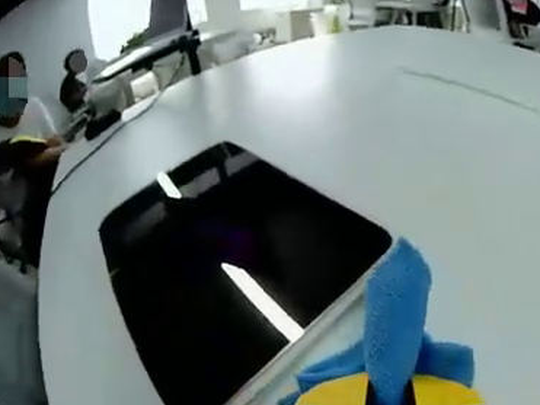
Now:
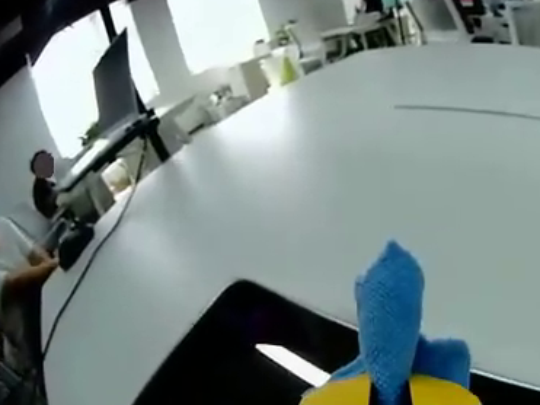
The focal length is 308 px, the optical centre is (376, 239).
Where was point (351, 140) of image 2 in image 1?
[343, 82]
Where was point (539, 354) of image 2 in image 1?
[390, 210]
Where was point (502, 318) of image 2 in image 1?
[377, 186]
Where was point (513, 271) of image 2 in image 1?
[402, 167]
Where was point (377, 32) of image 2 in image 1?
[429, 15]
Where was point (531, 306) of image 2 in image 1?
[402, 186]
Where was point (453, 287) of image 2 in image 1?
[355, 165]
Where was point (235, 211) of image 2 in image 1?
[239, 110]
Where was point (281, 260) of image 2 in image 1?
[257, 138]
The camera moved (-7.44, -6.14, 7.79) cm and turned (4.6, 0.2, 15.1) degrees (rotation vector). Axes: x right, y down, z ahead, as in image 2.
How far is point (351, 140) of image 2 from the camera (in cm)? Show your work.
Same point in image 1: (343, 82)
Lens distortion: too large to triangulate
Estimated depth ≈ 35.0 cm
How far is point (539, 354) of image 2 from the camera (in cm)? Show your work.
Same point in image 1: (390, 210)
Lens distortion: too large to triangulate
Estimated depth ≈ 12.9 cm
